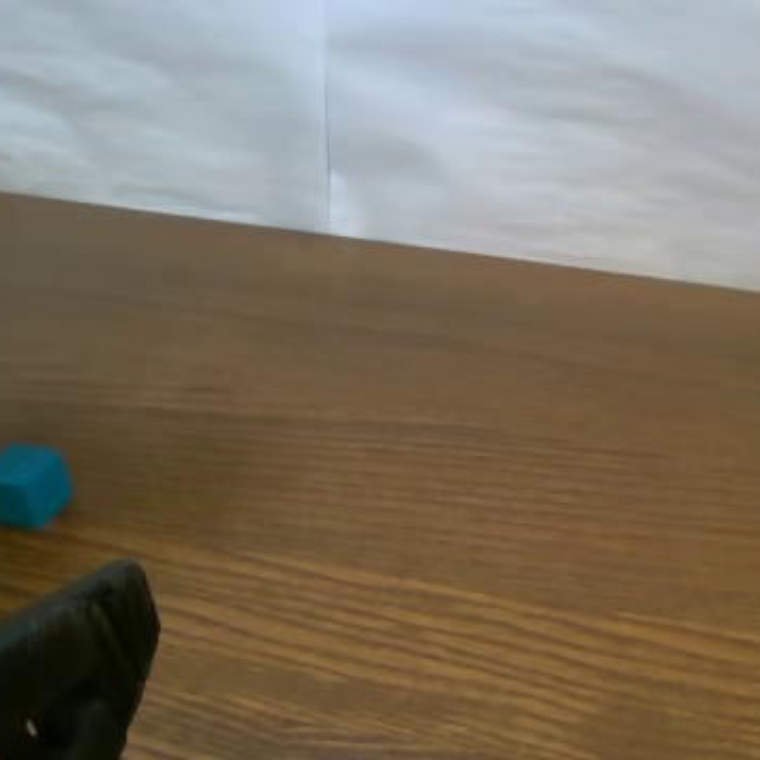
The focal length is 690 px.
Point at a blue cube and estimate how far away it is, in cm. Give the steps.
Pixel: (22, 482)
Edge pixels: (17, 524), (29, 447)
Apparent size = sqrt((29 - 17)^2 + (524 - 447)^2) = 78 px
True size: about 3.6 cm
Distance from the camera = focal length * true size / apparent size = 690 * 3.6 / 78 = 31.8 cm
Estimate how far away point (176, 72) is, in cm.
58.8
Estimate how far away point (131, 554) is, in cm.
31.3
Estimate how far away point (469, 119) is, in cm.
57.3
